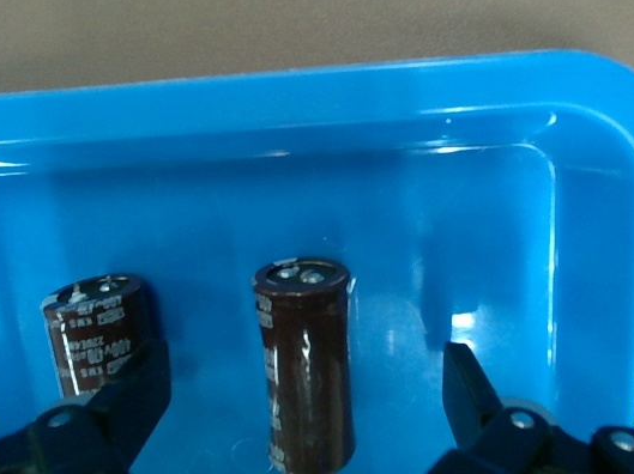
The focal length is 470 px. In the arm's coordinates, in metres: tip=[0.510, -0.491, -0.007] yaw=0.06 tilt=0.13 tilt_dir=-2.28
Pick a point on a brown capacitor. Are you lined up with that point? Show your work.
Brown capacitor: at (306, 360)
Going straight down, the gripper lands at: (306, 367)
Offset right in the image ≈ 0.005 m
Offset up in the image ≈ 0.019 m
Image right, in the arm's axes = (cos(yaw), sin(yaw)) = (cos(0.06), sin(0.06)) = (0.998, 0.060)
Image up, in the arm's axes = (-sin(yaw), cos(yaw)) = (-0.060, 0.998)
Move = offset right × image right + offset up × image up = 0.005 × (0.998, 0.060) + 0.019 × (-0.060, 0.998) = (0.004, 0.019) m
Goal = tip + move = (0.510, -0.491) + (0.004, 0.019) = (0.514, -0.472) m
Distance to move = √(0.004² + 0.019²) = 0.019 m
Lined up (within 0.02 m)? 0.019 < 0.02, so yes
